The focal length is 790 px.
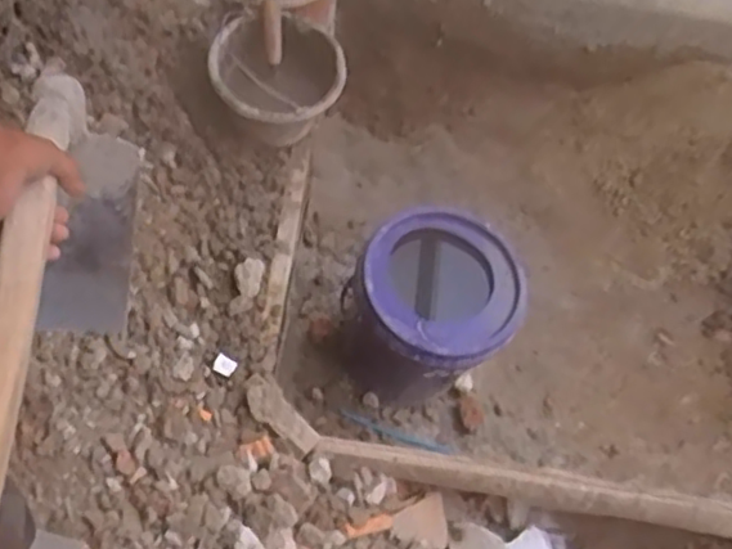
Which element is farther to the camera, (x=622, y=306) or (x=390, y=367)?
(x=622, y=306)

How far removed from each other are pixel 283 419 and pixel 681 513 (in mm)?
680

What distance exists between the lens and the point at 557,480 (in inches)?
53.74

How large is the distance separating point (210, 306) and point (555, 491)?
0.659 meters

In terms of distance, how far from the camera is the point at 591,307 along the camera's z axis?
1.849m

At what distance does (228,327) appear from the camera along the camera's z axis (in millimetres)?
1353

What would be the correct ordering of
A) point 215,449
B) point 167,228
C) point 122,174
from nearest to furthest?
point 122,174 < point 215,449 < point 167,228

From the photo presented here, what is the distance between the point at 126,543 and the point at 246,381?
34.4 centimetres

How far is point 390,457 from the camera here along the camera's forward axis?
4.368ft

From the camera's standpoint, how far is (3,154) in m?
0.549

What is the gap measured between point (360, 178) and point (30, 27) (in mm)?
894

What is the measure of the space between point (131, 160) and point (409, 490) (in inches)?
34.31

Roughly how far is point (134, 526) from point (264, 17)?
3.143ft

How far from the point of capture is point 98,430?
1.148 m

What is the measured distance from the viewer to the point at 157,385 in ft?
4.034

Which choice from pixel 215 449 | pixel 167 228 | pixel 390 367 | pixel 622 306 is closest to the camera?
pixel 215 449

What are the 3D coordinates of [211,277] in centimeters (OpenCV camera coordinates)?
(-27.3, 0.4, 137.7)

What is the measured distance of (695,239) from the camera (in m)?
1.933

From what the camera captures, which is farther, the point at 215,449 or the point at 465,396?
the point at 465,396

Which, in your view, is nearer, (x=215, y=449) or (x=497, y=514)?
(x=215, y=449)

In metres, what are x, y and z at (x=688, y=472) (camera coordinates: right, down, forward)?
(0.650, 0.405, 1.705)

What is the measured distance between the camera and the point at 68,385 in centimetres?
117.6

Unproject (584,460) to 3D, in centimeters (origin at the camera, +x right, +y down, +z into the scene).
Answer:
(43.8, 38.0, 167.3)
